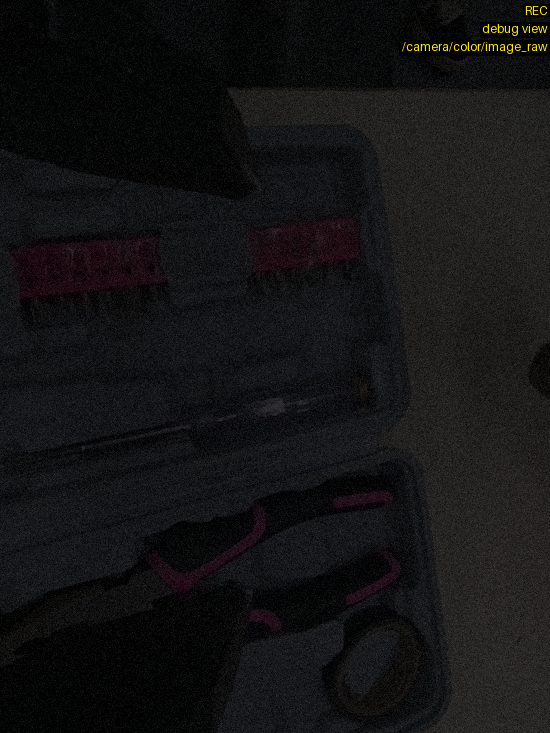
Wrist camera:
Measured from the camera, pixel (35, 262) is 18.1 centimetres away.
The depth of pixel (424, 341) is 25.8 centimetres.
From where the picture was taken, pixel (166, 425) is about 19.9 centimetres away.
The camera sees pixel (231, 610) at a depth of 9.3 centimetres.
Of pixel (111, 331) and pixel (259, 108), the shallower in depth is pixel (111, 331).
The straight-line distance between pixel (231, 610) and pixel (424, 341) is 18.8 centimetres.
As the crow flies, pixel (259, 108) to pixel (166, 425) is 13.2 centimetres.
